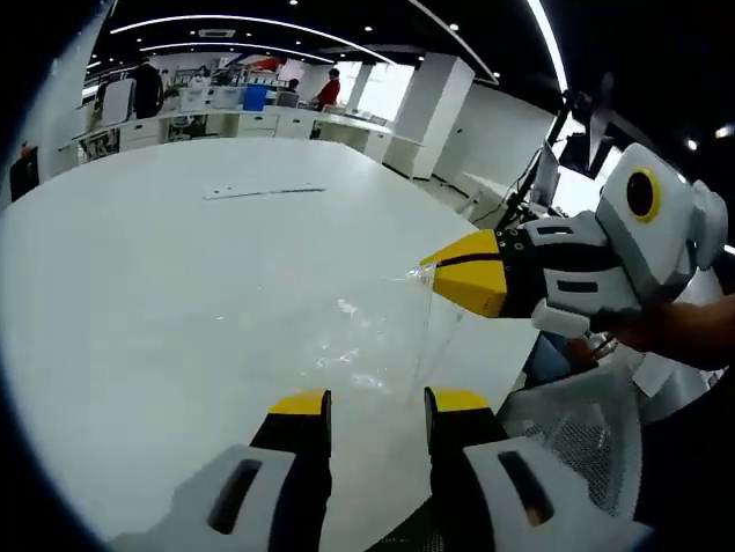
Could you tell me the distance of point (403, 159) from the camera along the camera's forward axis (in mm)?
3916

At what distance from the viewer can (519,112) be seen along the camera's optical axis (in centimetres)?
318.1

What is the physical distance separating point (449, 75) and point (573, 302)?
184.01 inches

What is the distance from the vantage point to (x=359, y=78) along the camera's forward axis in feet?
16.393

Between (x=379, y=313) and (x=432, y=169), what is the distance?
15.372 feet

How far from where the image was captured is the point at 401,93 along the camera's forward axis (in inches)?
171.51

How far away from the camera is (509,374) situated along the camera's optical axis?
0.988ft

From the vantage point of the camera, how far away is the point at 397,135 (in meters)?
3.183

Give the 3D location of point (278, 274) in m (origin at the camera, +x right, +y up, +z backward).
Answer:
(-0.122, 0.002, -0.321)

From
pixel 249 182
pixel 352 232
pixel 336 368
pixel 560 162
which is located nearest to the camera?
pixel 336 368

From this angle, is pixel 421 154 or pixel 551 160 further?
pixel 421 154

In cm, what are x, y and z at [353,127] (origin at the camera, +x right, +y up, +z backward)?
(-19.6, 195.9, -281.9)

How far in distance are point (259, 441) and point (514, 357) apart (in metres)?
0.396

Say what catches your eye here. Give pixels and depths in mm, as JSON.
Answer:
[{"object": "white table", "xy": [173, 287], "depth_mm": 239}, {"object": "bag", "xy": [368, 340], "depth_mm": 285}]

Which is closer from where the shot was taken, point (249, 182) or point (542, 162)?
point (249, 182)

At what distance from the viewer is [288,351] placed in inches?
9.51

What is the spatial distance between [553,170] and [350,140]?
277.8cm

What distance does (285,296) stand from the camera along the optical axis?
297mm
